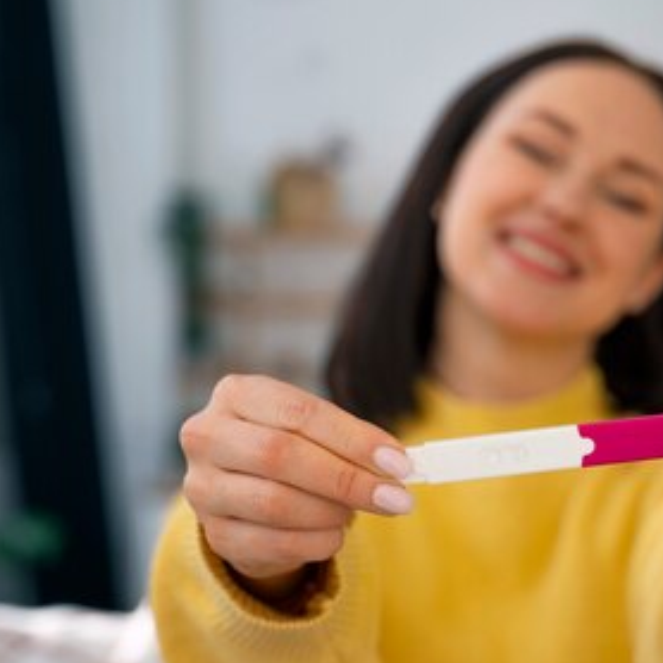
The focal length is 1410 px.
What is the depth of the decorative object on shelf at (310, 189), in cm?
419.5
